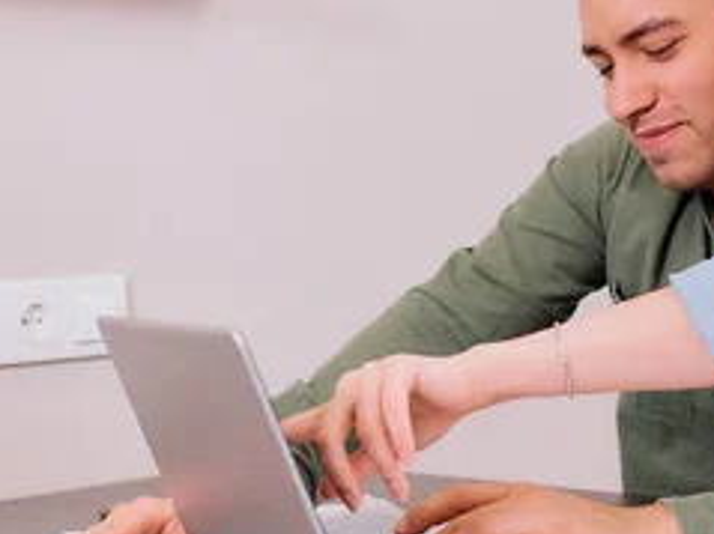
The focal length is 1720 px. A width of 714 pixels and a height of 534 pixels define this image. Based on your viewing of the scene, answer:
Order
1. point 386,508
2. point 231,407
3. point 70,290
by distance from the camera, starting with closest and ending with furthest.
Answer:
point 231,407
point 386,508
point 70,290

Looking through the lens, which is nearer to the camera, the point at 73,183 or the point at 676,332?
the point at 676,332

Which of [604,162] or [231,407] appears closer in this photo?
[231,407]

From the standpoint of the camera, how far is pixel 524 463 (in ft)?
7.81

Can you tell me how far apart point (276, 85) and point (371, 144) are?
165 mm

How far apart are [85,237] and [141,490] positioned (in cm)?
33

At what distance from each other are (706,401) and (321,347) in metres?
0.72

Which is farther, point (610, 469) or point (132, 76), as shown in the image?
point (610, 469)

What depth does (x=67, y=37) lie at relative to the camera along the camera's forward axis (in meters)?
1.93

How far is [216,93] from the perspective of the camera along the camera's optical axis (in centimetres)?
206

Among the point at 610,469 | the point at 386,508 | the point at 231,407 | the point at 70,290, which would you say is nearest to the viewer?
the point at 231,407

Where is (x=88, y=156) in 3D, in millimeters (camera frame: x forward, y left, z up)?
(1946, 295, 123)

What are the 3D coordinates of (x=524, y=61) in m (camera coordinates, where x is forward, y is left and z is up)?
(2.40, -0.23, 0.29)

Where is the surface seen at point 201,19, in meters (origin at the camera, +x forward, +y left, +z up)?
(2.04, 0.18, 0.29)

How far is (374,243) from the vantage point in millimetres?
2204

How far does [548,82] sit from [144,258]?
0.72m

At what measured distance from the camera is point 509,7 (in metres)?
2.39

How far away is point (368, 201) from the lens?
2.20m

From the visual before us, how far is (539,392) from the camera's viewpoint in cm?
105

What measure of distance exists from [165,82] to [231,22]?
0.12 meters

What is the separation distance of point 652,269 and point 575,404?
88 cm

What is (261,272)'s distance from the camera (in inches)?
82.4

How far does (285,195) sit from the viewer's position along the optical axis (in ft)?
6.96
